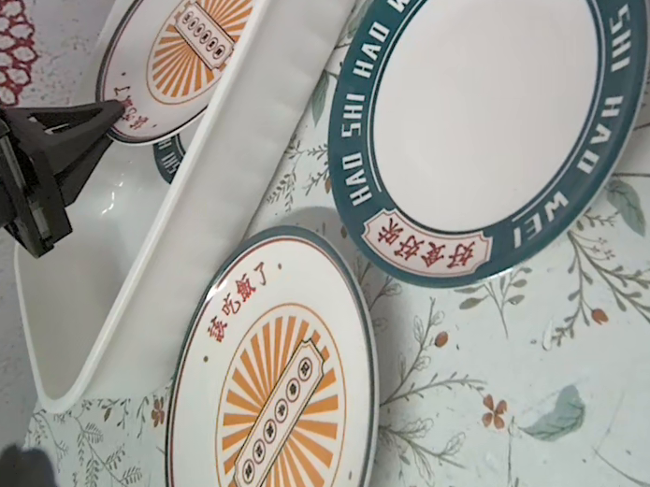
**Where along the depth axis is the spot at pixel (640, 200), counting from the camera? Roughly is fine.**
Approx. 23 cm

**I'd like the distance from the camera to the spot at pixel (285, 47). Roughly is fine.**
Approx. 36 cm

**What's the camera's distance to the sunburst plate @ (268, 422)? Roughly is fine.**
Approx. 36 cm

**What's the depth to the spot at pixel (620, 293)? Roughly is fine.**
Approx. 23 cm

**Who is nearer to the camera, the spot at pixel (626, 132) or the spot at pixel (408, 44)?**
The spot at pixel (626, 132)

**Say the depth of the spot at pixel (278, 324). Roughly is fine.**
Approx. 37 cm

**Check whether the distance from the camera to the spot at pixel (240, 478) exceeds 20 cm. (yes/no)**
Yes

